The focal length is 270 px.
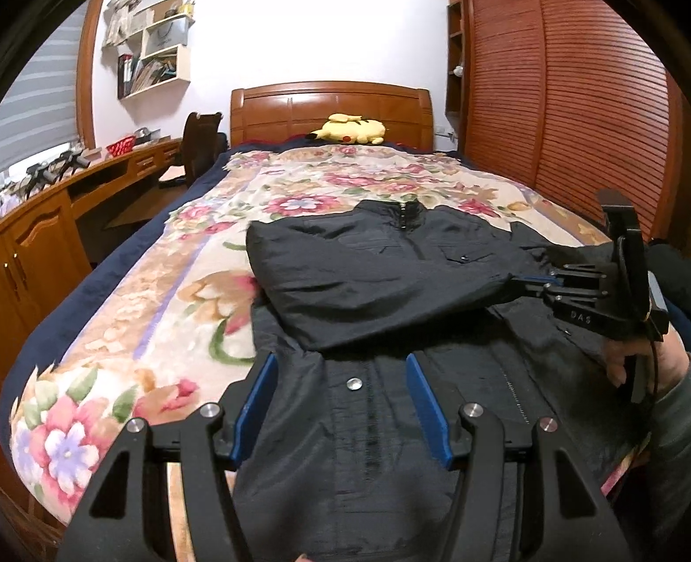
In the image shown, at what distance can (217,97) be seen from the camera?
146.9 centimetres

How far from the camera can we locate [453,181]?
101.7cm

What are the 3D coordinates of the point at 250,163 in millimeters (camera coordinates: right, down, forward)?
(-505, -630, 1295)

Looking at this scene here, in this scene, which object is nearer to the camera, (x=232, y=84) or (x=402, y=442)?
(x=402, y=442)

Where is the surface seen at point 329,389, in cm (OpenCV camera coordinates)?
(-1.5, 10.2, 24.2)

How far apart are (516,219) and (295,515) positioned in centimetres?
86.1

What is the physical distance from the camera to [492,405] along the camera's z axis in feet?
0.647

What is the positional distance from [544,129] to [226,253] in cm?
133.7

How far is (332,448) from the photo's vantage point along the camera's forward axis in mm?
181

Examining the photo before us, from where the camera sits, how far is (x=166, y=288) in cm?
38.9

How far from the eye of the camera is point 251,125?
61.33 inches

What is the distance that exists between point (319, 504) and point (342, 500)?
0.016 meters

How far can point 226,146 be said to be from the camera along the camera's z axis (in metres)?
1.571

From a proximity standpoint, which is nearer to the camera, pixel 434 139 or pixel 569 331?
pixel 569 331

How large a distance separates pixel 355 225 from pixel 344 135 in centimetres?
122.8

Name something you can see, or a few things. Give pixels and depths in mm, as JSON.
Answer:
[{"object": "bed", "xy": [125, 303], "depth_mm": 350}]

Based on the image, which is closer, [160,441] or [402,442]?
[160,441]

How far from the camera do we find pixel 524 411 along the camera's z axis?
7.38 inches
